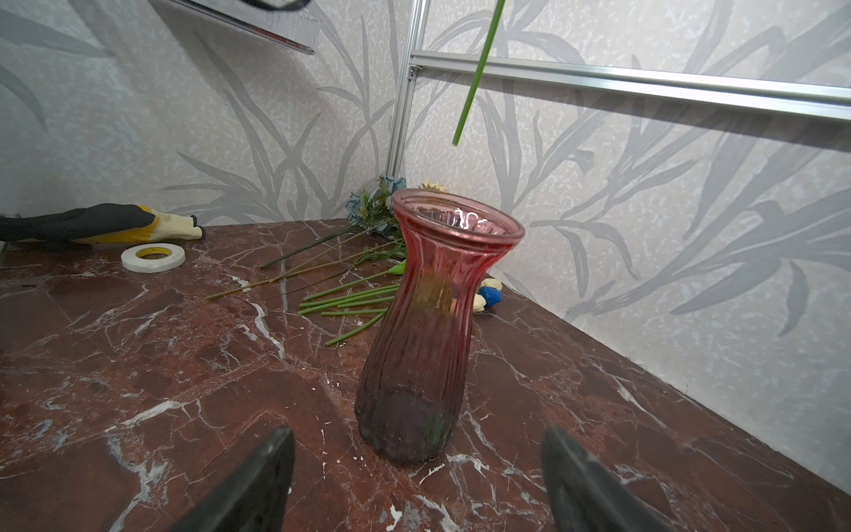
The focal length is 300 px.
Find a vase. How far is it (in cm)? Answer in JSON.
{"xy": [459, 235], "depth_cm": 18.1}
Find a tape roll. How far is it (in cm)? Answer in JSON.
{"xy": [149, 257], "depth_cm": 45.0}
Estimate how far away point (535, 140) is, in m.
0.619
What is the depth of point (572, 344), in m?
0.513
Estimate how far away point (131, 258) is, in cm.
42.9
